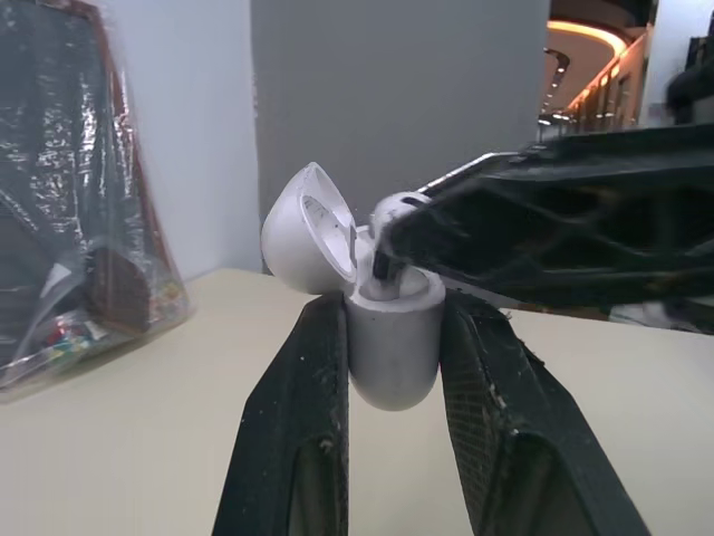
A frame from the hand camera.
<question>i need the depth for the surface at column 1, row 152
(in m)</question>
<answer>0.39</answer>
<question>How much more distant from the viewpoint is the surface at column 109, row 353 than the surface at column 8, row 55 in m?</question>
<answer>0.07</answer>
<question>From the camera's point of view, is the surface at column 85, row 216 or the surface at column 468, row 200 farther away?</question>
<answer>surface at column 85, row 216</answer>
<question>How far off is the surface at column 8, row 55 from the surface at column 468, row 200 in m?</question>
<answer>0.51</answer>
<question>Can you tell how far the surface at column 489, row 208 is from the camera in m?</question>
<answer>0.06</answer>
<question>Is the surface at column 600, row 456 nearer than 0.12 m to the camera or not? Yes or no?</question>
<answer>Yes.</answer>
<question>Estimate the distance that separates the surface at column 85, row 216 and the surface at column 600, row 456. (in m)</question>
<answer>0.50</answer>
